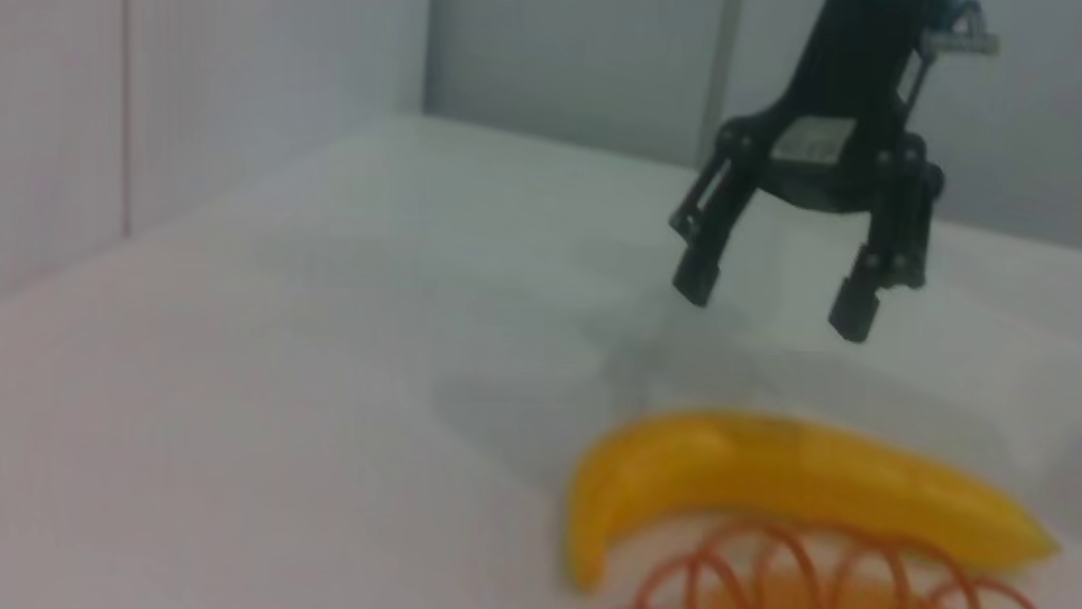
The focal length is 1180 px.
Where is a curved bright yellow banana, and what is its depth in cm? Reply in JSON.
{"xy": [679, 464], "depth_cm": 46.8}
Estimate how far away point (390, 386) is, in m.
0.56
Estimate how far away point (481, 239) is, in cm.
74.9
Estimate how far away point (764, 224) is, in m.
0.83
